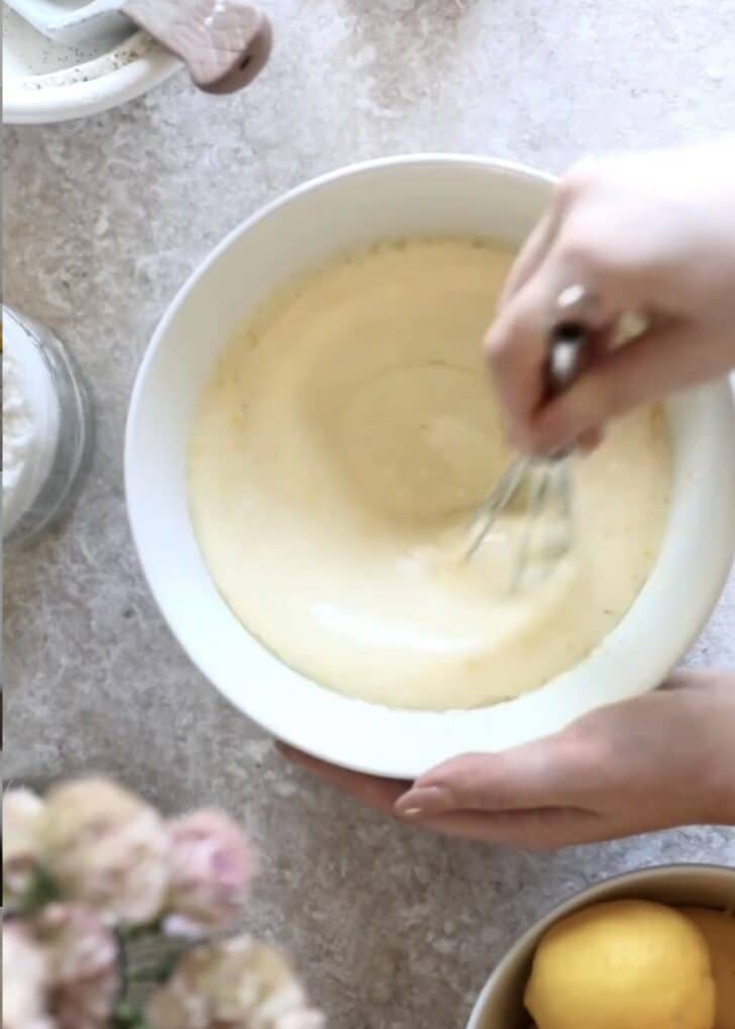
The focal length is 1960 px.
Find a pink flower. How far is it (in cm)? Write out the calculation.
Location: (106, 850)
Opposite edges: (61, 786), (154, 917)
Size in pixels = sqrt((154 - 61)**2 + (917 - 786)**2) = 161 px
Physical size ~ 4.6 cm
Distance = focal length * physical size / size in pixels = 1960 * 4.6 / 161 = 56.0 cm
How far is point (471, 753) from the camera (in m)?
0.850
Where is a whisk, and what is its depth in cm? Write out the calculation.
Location: (548, 468)
Opposite edges: (512, 591), (580, 286)
Size in pixels = sqrt((580 - 512)**2 + (591 - 286)**2) = 312 px
Physical size ~ 14.3 cm
Distance = focal length * physical size / size in pixels = 1960 * 14.3 / 312 = 89.8 cm
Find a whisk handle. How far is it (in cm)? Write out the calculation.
Location: (565, 356)
Opposite edges: (554, 396), (573, 321)
Size in pixels = sqrt((573 - 554)**2 + (396 - 321)**2) = 77 px
Physical size ~ 3.0 cm
Distance = focal length * physical size / size in pixels = 1960 * 3.0 / 77 = 76.4 cm
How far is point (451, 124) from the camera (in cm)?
96.9
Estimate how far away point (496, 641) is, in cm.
89.4
